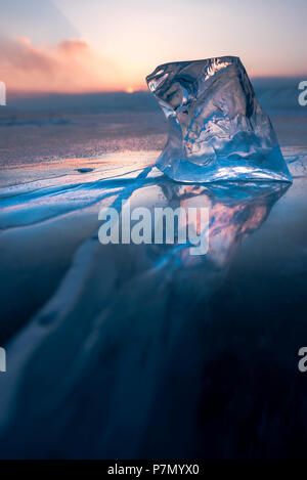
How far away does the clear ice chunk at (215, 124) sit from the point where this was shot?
Seen from the camera, the clear ice chunk at (215, 124) lies at a depth of 28.7 inches.

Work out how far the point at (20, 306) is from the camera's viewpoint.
The z-distance from the camera to the point at (20, 306) is 13.4 inches.

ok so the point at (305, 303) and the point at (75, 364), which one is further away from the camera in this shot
Looking at the point at (305, 303) and the point at (75, 364), the one further back is the point at (305, 303).

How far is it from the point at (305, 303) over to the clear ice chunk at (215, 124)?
Between the point at (305, 303) and the clear ice chunk at (215, 124), the distance is 19.6 inches.

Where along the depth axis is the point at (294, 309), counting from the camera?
The estimated depth of the point at (294, 309) from the camera is 13.3 inches.

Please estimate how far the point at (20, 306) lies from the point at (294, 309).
The real-world distance between the point at (20, 306) and the point at (294, 309) is approximately 11.0 inches.

